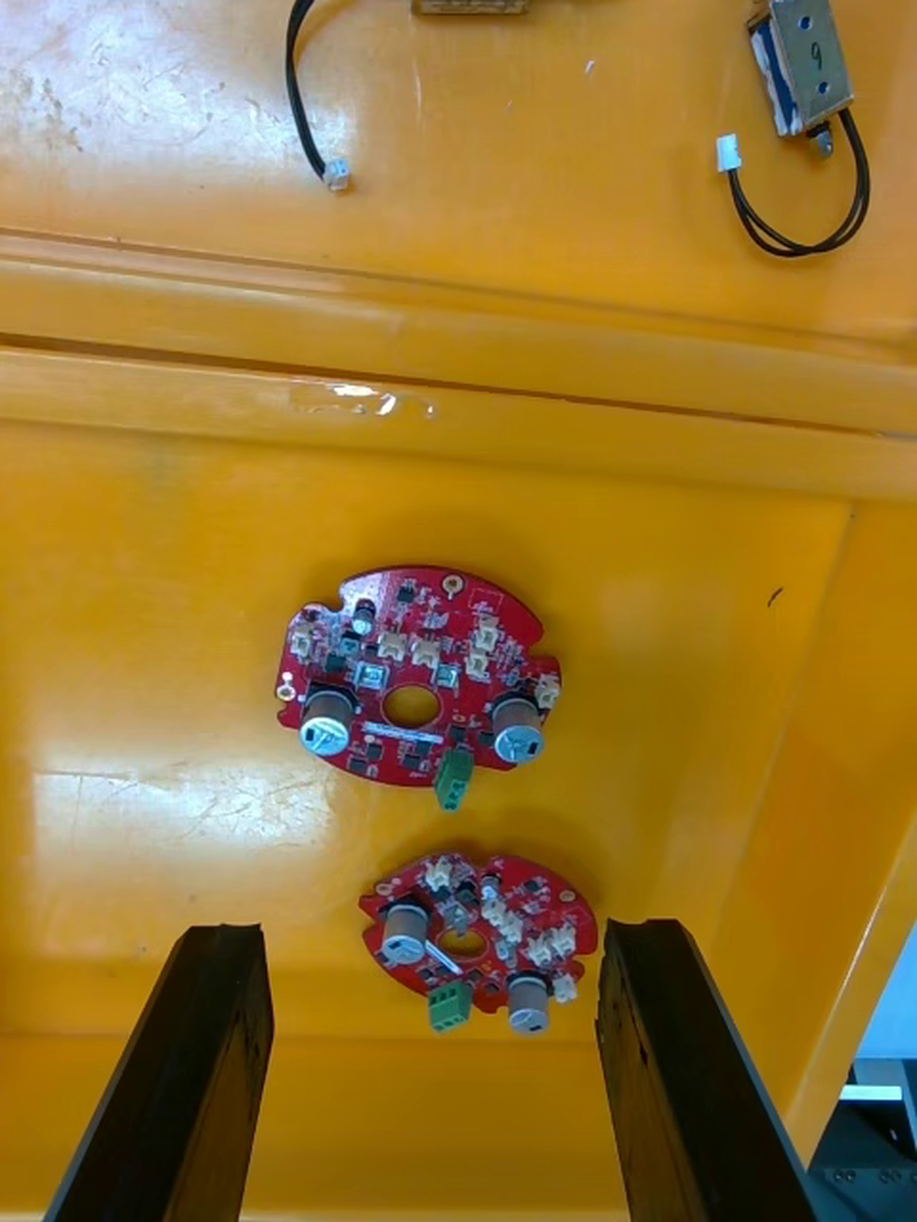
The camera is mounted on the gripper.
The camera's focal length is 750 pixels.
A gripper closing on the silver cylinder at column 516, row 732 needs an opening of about 1.6 cm.
